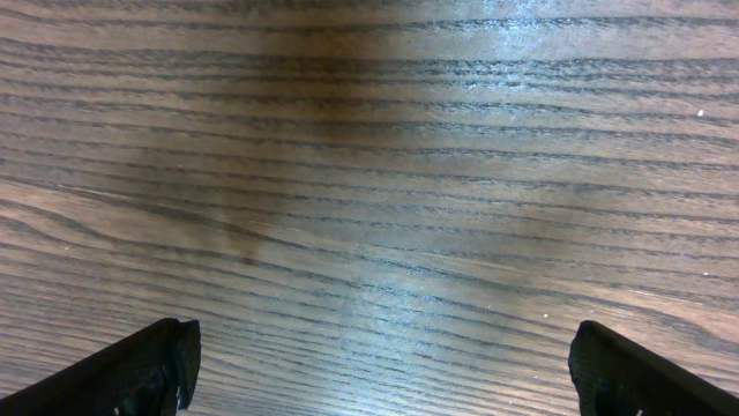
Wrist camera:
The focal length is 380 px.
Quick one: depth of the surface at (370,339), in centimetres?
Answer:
12.8 cm from the camera.
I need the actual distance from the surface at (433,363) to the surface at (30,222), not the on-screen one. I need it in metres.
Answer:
0.138 m or so.
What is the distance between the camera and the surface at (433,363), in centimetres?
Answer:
That's 13.0 cm.
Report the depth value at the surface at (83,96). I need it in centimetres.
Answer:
The camera is 10.2 cm from the surface at (83,96).
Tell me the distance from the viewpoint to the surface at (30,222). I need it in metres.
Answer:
Roughly 0.116 m.
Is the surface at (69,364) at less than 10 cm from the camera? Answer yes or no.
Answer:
no
